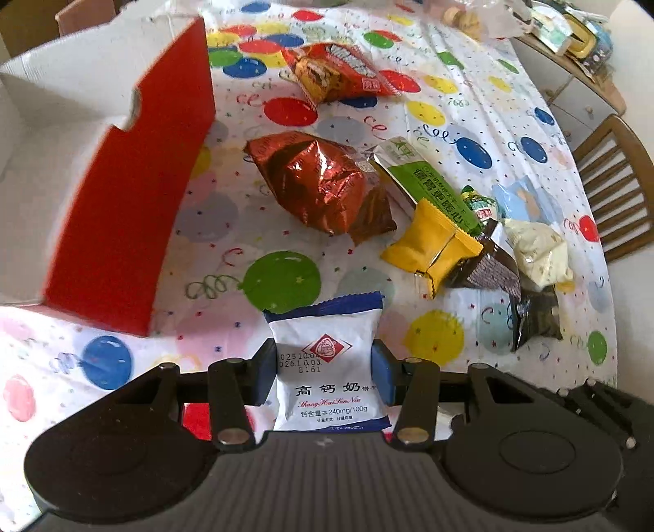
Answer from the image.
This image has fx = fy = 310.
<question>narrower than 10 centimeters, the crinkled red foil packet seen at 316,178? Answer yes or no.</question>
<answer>Yes.</answer>
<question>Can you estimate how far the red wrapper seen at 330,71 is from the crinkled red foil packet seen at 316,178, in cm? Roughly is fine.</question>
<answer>Somewhere around 15 centimeters.</answer>
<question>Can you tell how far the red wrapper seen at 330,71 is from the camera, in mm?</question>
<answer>240 millimeters or so.</answer>
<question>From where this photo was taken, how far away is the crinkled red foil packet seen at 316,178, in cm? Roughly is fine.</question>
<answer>Estimated at 18 centimeters.</answer>
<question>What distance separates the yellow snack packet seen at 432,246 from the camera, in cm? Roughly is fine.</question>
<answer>Approximately 20 centimeters.</answer>
